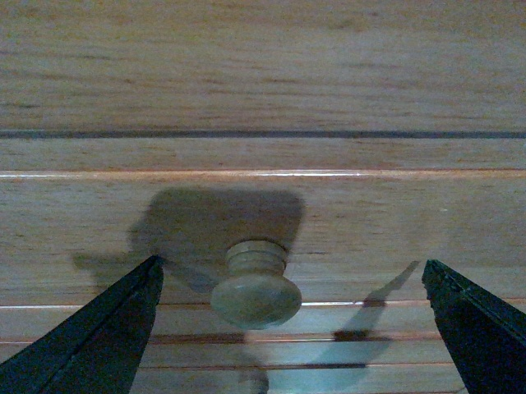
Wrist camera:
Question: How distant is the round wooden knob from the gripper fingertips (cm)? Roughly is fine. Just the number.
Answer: 2

